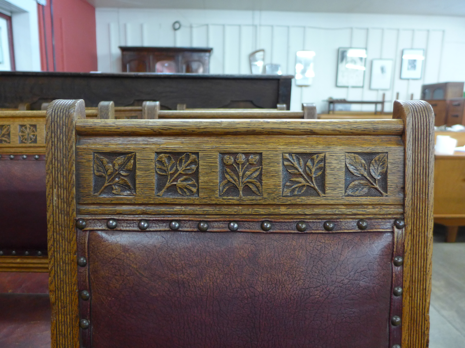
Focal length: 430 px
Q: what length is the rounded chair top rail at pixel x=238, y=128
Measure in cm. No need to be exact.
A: 38 cm end to end.
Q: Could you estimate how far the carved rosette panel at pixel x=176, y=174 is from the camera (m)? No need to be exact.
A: 0.50 m.
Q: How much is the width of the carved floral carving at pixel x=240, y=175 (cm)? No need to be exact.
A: I'd estimate 5 cm.
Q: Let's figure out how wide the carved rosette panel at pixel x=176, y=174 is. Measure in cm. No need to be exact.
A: 5 cm, roughly.
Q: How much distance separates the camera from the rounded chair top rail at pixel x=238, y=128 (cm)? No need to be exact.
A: 49 cm.
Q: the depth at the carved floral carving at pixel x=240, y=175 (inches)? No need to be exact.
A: Depth: 20 in.
